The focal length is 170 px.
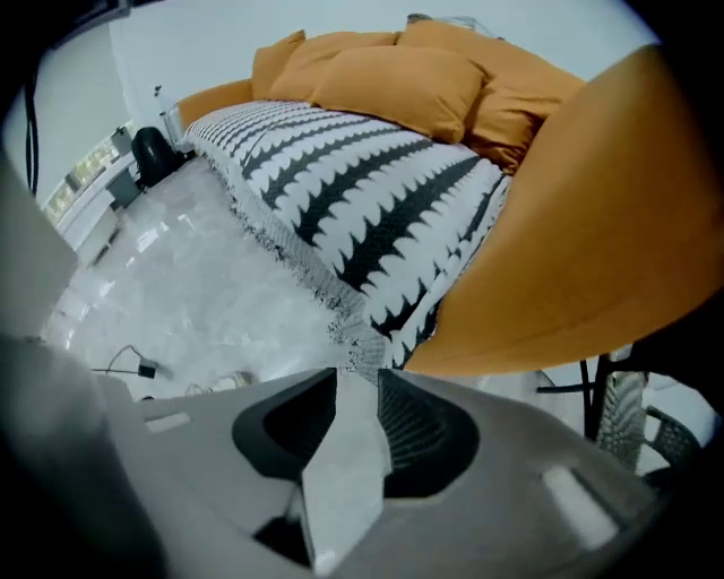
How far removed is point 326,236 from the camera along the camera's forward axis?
0.528ft

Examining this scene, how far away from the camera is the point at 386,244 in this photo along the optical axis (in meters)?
0.139

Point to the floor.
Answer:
(171, 294)

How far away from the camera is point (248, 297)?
1.612 feet

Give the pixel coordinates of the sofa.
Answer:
[567, 226]

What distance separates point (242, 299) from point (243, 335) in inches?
4.75

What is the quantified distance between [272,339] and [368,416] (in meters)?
0.337

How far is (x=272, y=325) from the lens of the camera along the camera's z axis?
1.517 ft

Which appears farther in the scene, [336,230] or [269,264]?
[269,264]

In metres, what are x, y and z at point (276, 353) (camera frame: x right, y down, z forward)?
(-0.230, 0.183, 0.428)

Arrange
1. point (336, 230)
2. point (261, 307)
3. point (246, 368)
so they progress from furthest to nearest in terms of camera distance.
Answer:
point (261, 307), point (246, 368), point (336, 230)

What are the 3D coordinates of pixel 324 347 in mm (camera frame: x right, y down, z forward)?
(-99, 168, 454)

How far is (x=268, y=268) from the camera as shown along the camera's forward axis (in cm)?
55.2

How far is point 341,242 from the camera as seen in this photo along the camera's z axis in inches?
6.14

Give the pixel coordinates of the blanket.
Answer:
(341, 192)

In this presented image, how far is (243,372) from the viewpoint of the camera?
38.7 cm

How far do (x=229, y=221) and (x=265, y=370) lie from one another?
0.671m

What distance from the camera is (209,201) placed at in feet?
2.277

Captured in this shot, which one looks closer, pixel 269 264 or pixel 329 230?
pixel 329 230

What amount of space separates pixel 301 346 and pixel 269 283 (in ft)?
0.774
